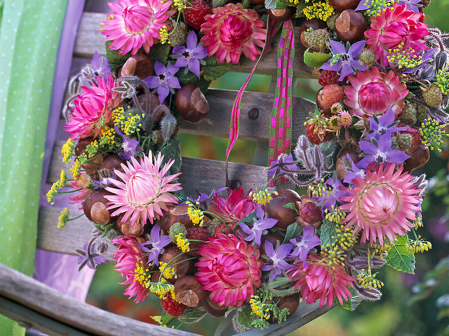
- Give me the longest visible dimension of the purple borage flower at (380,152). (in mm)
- 37 millimeters.
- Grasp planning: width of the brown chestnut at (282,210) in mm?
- 28 millimeters.
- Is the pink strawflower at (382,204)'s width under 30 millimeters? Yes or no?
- No.
